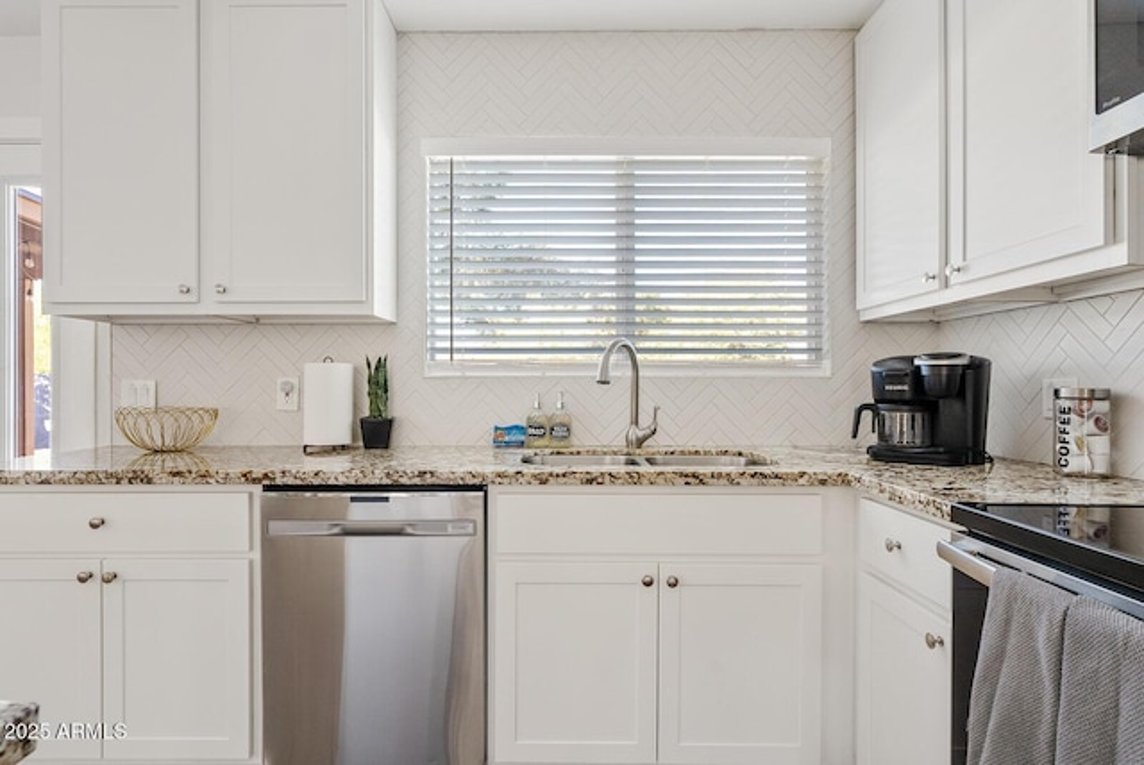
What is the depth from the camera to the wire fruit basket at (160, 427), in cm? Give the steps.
Opposite edges: (114, 419), (217, 419)
Real span parallel to the image plane ≈ 34.0 cm
Span in the image = 217 − 114 = 103 px
Focal length ≈ 690 px
Depth = focal length × real span / span in the image = 690 × 34.0 / 103 = 227.8 cm
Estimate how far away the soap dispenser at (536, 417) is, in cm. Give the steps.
Opposite edges: (536, 393), (536, 448)
Real span parallel to the image plane ≈ 19.0 cm
Span in the image = 448 − 393 = 55 px
Depth = focal length × real span / span in the image = 690 × 19.0 / 55 = 238.4 cm
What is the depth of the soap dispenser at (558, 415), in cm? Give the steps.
Opposite edges: (560, 391), (560, 447)
Real span parallel to the image plane ≈ 19.8 cm
Span in the image = 447 − 391 = 56 px
Depth = focal length × real span / span in the image = 690 × 19.8 / 56 = 244.0 cm
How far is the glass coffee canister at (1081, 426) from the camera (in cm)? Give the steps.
Opposite edges: (1083, 387), (1081, 477)
Real span parallel to the image plane ≈ 21.7 cm
Span in the image = √((1083 − 1081)² + (477 − 387)²) = 90 px
Depth = focal length × real span / span in the image = 690 × 21.7 / 90 = 166.4 cm
